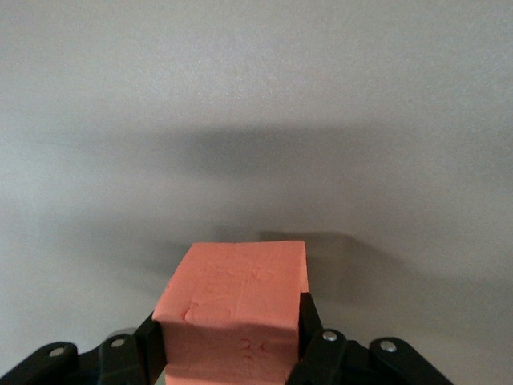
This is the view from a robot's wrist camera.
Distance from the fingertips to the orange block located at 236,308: 4 cm.
